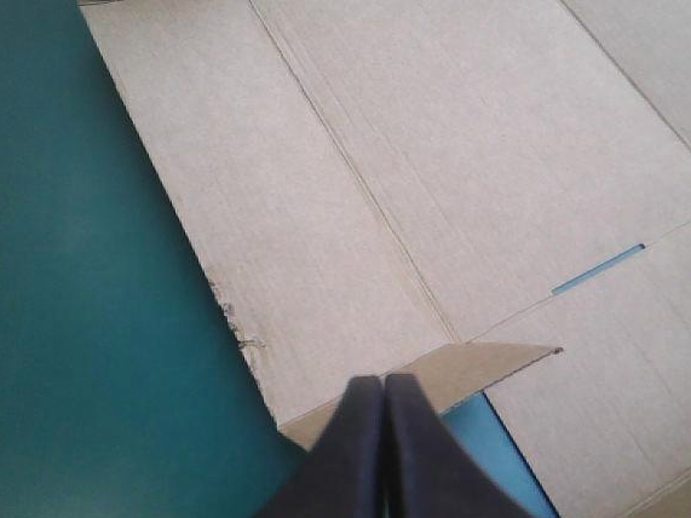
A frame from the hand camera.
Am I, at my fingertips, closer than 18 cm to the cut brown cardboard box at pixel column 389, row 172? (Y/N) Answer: N
